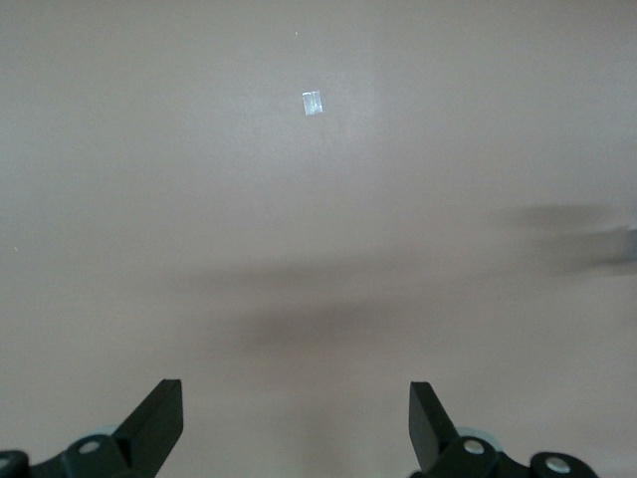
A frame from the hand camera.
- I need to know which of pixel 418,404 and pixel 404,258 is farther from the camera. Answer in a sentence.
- The farther one is pixel 404,258.
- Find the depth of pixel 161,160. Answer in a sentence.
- That's 53.5 cm.
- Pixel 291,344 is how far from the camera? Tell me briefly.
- Close to 58.8 cm.
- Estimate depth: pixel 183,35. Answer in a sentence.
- Its depth is about 50.7 cm.
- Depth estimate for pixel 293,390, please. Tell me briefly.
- 60.2 cm from the camera.
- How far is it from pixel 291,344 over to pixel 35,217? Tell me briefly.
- Looks like 40.9 cm.
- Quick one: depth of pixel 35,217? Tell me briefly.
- Around 54.2 cm.
